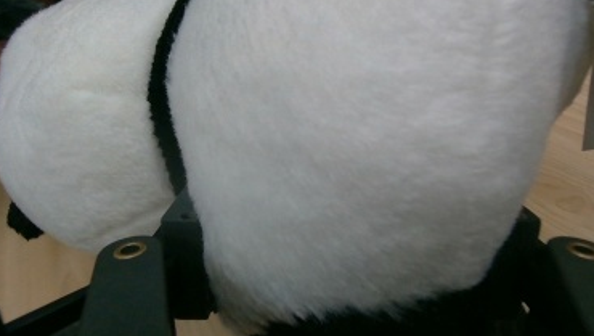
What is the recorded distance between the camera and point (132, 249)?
0.072 meters

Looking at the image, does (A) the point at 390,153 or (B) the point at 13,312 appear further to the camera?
(B) the point at 13,312

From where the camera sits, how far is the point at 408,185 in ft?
0.180

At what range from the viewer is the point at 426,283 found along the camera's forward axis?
64 mm

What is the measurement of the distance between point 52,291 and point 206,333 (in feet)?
0.426

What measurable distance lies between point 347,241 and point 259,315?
29mm

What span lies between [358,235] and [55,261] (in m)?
0.291

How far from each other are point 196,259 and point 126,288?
0.061 feet

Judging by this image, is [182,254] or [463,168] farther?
[182,254]

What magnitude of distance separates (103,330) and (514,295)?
78 mm

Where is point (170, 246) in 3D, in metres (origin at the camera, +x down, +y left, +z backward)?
(0.017, 0.028, -0.078)

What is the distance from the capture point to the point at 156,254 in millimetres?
70

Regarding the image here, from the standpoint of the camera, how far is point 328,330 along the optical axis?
0.070 meters

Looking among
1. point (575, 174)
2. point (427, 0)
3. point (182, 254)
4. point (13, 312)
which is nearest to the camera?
point (427, 0)

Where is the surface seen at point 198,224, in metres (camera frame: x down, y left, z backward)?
(0.012, 0.021, -0.076)

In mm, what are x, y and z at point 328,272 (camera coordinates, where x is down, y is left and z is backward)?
(19, -6, -65)

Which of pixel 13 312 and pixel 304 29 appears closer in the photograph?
pixel 304 29

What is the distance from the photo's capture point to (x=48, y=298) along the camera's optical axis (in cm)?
24.6

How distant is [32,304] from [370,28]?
298mm

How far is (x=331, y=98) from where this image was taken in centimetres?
5.6

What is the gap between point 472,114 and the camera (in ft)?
0.171

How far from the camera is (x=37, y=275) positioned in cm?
26.3

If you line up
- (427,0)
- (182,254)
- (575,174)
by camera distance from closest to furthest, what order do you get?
(427,0)
(182,254)
(575,174)
